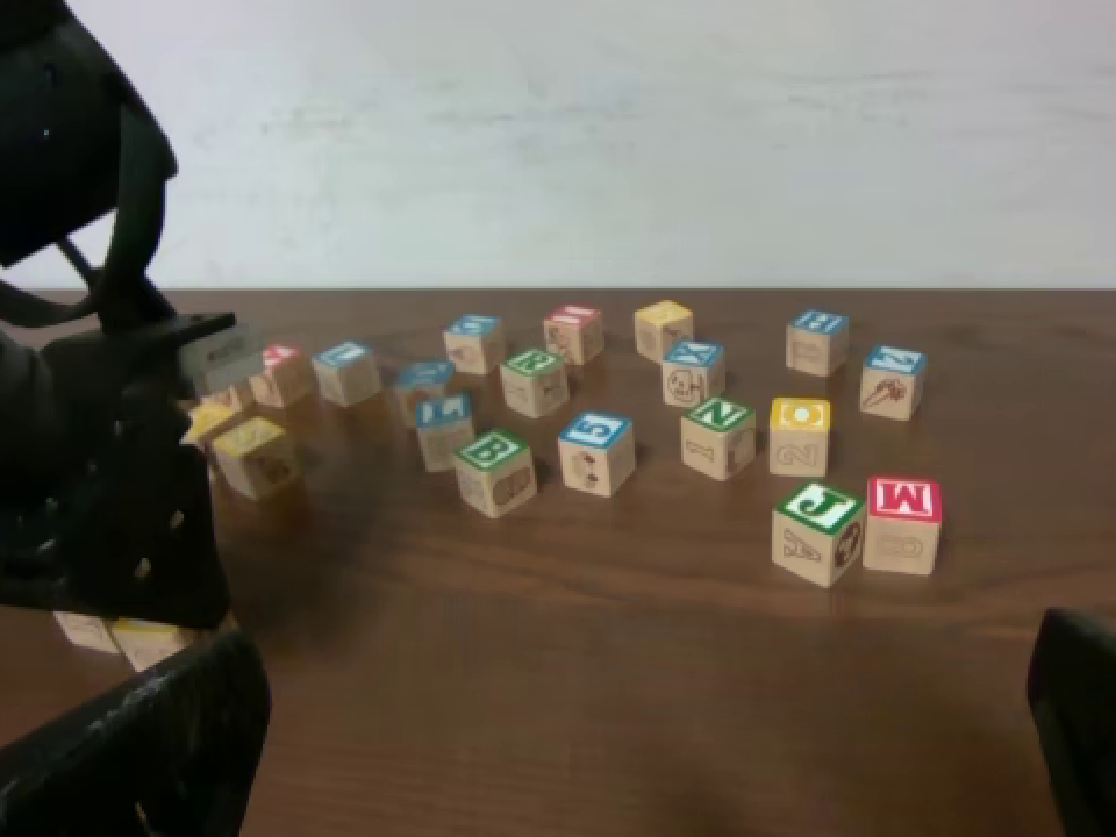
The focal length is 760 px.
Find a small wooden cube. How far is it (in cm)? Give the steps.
Pixel: (817, 519)
Edges: (775, 516), (861, 550)
Apparent size = √((861 − 775)² + (550 − 516)²) = 92 px
True size ≈ 4.2 cm
Depth = focal length × true size ÷ apparent size = 760 × 4.2 ÷ 92 = 34.7 cm
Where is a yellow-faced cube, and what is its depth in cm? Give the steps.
Pixel: (803, 415)
Edges: (770, 437), (828, 437)
Apparent size = 828 − 770 = 58 px
True size ≈ 2.9 cm
Depth = focal length × true size ÷ apparent size = 760 × 2.9 ÷ 58 = 38.0 cm
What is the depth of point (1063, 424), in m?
0.420
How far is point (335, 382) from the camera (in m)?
0.487
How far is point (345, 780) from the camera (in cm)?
26.9
